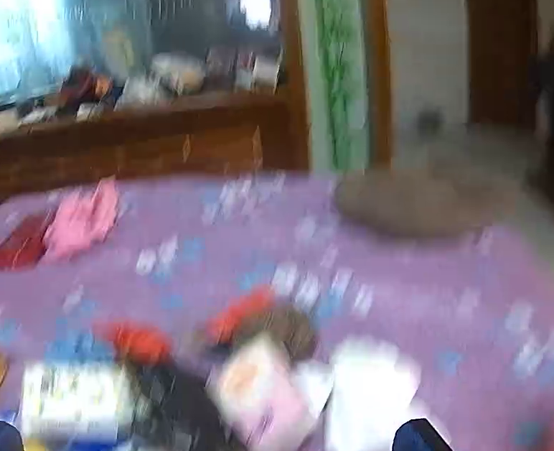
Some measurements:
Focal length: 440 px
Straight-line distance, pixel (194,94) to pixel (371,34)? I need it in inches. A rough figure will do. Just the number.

21

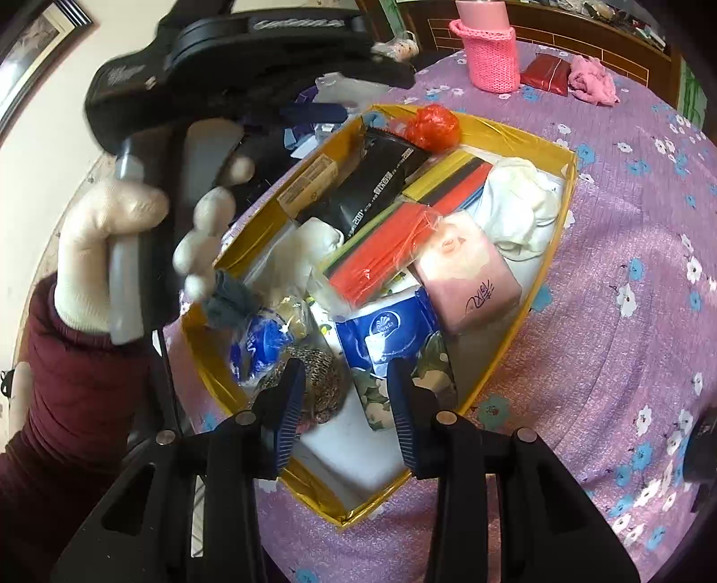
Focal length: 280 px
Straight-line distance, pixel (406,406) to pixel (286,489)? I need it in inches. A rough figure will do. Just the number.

5

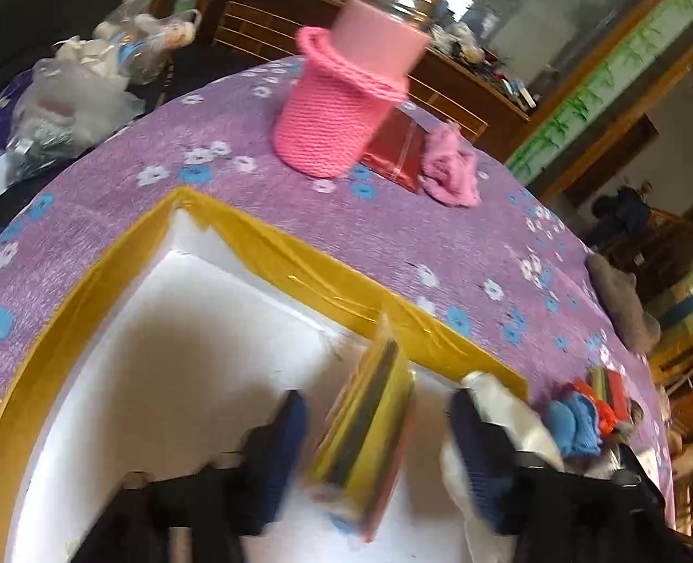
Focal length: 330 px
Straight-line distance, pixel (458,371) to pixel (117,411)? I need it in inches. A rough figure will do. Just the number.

8

